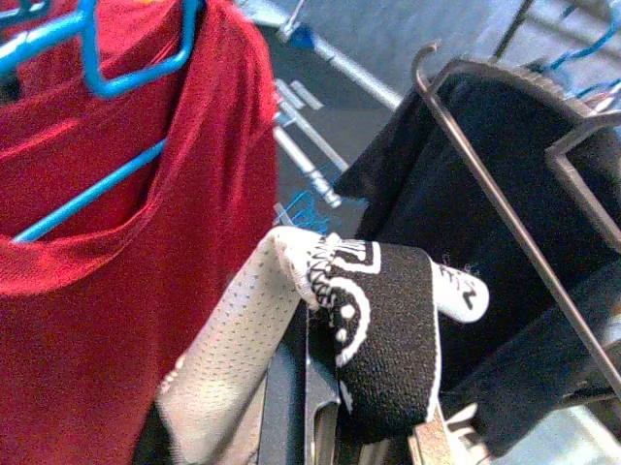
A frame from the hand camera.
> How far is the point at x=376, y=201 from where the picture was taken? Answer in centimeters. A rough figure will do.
65
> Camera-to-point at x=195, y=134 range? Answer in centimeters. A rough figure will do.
26
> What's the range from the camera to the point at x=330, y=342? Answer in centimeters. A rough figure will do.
8
